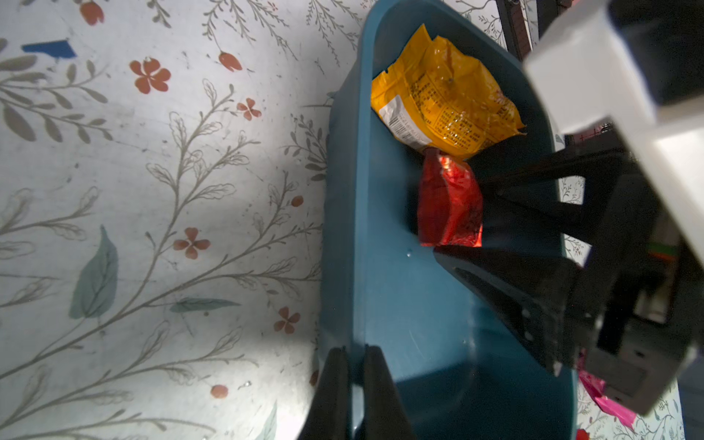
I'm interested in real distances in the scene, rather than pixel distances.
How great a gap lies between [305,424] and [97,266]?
0.107 m

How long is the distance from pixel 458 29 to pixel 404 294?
160 mm

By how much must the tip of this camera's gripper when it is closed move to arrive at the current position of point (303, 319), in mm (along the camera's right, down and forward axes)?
(-27, 3, 45)

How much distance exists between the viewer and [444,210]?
0.497 ft

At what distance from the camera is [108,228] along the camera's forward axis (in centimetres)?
10.5

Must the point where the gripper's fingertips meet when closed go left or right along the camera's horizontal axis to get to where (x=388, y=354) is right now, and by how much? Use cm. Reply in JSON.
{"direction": "right", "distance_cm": 2.4}

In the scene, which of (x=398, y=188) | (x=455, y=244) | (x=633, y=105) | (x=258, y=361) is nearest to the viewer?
(x=633, y=105)

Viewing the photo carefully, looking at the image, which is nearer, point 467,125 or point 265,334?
point 265,334

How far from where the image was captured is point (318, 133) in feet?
0.517

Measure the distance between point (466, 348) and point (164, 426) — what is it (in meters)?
0.190

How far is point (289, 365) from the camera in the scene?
13.4 centimetres

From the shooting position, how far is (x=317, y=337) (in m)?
0.143

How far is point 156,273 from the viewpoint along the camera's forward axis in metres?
0.112

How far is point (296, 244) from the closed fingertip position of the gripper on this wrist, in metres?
0.069

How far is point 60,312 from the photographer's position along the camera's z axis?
9.6cm

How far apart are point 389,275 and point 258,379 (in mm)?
94

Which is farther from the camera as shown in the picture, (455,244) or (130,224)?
(455,244)

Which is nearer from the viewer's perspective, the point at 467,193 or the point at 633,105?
the point at 633,105

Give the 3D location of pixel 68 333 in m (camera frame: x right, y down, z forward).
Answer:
(-0.111, 0.042, 0.096)

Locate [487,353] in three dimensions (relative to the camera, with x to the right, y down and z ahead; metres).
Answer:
(0.103, 0.094, 0.185)

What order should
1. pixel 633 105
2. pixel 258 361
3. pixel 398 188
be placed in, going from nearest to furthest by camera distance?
pixel 633 105 < pixel 258 361 < pixel 398 188

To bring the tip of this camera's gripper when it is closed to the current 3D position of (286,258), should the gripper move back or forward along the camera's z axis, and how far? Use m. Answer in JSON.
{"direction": "forward", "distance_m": 0.045}

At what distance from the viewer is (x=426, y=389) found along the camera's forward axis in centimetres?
16.7

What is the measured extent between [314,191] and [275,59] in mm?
78

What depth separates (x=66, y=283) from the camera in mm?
98

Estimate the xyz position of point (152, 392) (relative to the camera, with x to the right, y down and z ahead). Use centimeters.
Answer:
(-8.6, 7.0, 10.7)
